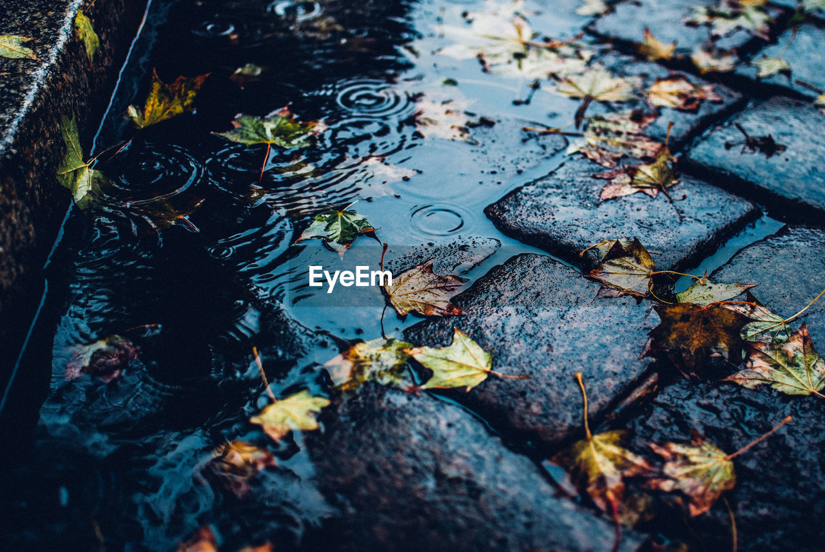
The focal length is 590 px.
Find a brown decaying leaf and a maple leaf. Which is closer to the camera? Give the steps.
Brown decaying leaf: at (696, 335), depth ≈ 37.7 cm
Maple leaf: at (601, 463), depth ≈ 32.6 cm
Compare the depths: 32.6 < 37.7
Answer: maple leaf
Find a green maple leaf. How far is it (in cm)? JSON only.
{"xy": [456, 363], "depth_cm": 36.1}
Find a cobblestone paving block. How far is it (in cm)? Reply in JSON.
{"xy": [636, 214], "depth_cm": 46.6}
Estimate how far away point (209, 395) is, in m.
0.349
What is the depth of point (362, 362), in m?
0.364
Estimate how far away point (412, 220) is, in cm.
45.6
